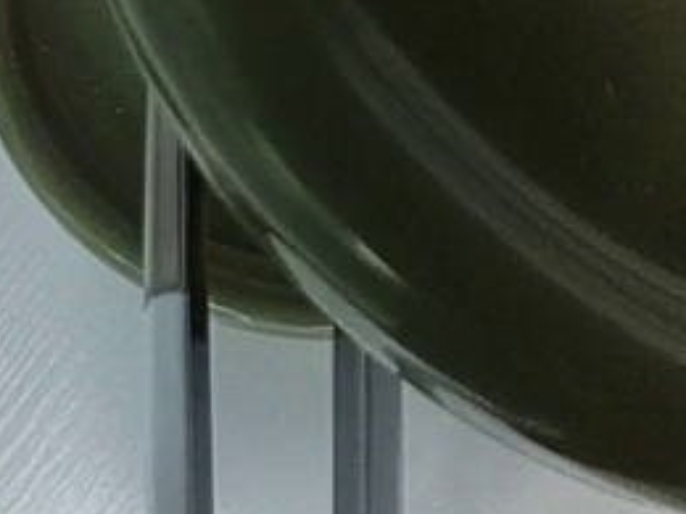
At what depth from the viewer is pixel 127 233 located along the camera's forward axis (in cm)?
19.0

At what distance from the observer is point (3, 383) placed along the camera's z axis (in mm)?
196

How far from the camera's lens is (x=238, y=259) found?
189mm

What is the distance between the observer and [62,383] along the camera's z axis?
0.646ft

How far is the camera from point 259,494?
0.657 feet

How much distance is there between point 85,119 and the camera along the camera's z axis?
0.19 m

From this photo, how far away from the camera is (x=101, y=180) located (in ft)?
0.62
